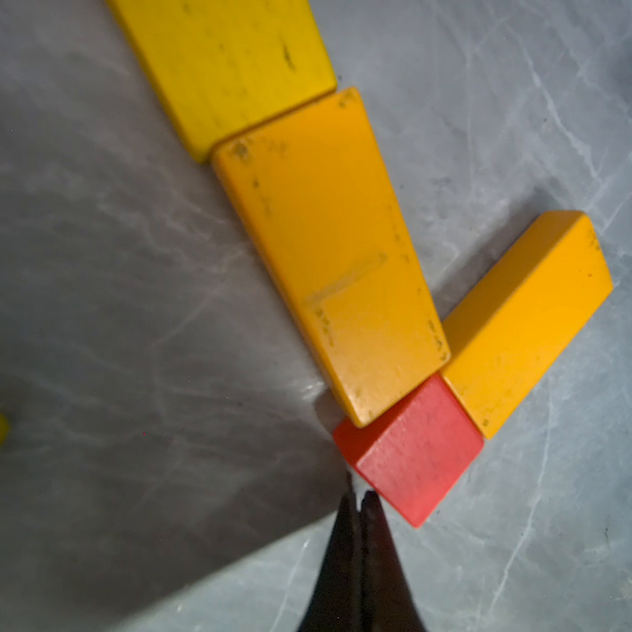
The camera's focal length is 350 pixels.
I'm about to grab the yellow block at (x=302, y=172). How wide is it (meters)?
0.030 m
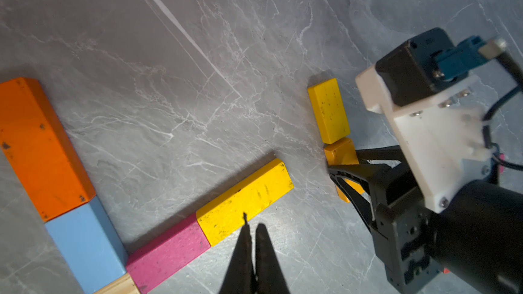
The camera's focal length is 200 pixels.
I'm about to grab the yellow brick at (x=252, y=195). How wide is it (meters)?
0.032 m
